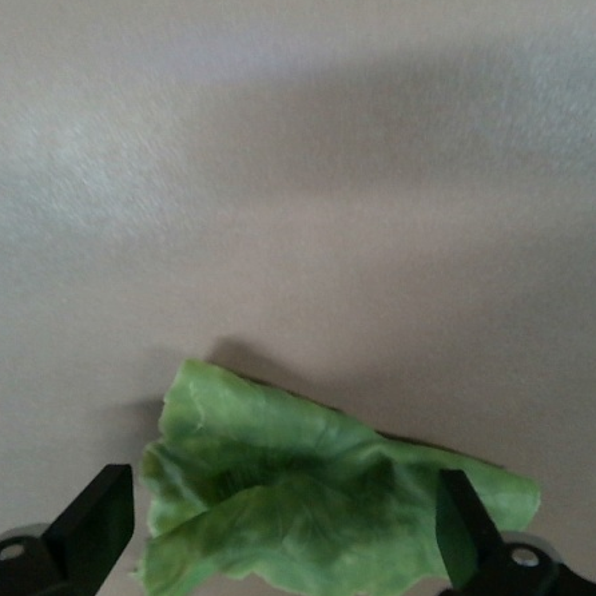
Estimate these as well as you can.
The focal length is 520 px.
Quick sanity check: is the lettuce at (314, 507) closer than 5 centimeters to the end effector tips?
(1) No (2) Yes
(2)
